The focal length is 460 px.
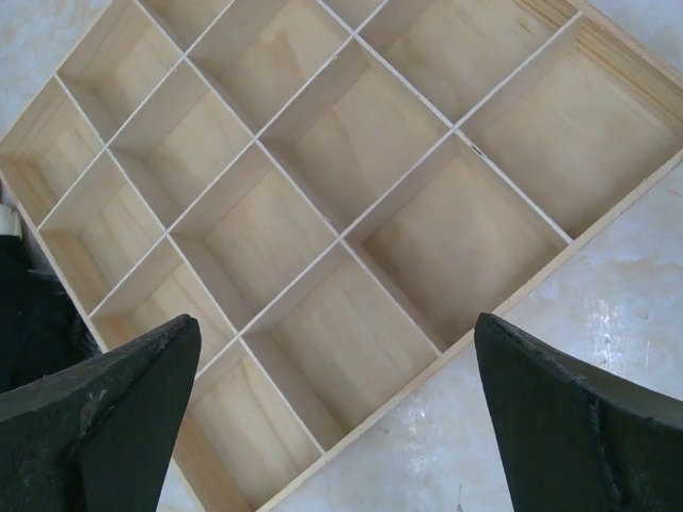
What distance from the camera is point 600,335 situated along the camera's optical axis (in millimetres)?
314

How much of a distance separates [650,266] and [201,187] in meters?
0.375

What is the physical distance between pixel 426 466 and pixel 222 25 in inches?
15.80

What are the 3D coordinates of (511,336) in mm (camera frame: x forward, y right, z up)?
(119, 44, -21)

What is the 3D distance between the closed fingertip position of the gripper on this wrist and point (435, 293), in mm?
217

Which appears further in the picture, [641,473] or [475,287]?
[475,287]

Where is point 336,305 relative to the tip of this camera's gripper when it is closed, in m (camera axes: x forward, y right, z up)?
(0.233, -0.002, -0.019)

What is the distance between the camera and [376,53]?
34.2cm

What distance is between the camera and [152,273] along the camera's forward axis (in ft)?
1.387

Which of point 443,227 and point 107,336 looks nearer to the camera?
point 443,227

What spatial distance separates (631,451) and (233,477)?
0.395 m

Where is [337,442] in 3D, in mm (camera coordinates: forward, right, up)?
(347, -3, -140)

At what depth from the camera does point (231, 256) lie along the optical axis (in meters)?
0.421

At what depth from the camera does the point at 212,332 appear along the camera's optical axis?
16.51 inches

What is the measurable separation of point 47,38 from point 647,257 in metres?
0.640

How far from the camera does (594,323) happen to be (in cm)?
31.6

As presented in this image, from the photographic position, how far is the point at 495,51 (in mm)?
354

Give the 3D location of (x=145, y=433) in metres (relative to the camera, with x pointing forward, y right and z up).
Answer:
(0.108, -0.046, -0.042)

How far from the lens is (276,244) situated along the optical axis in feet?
1.333

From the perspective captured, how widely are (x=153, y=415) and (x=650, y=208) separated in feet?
1.096

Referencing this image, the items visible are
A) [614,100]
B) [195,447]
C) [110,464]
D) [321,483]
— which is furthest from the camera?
[195,447]

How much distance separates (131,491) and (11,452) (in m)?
0.044

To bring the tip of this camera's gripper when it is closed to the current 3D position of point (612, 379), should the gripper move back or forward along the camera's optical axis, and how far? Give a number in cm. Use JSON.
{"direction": "back", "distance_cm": 5.6}

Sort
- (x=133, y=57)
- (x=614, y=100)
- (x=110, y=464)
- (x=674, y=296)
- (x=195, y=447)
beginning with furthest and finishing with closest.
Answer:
1. (x=133, y=57)
2. (x=195, y=447)
3. (x=614, y=100)
4. (x=674, y=296)
5. (x=110, y=464)

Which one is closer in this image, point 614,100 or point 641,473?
point 641,473

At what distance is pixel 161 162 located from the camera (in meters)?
0.459

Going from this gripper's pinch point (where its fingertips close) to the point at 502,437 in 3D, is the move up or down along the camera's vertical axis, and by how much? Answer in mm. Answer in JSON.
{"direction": "down", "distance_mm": 28}
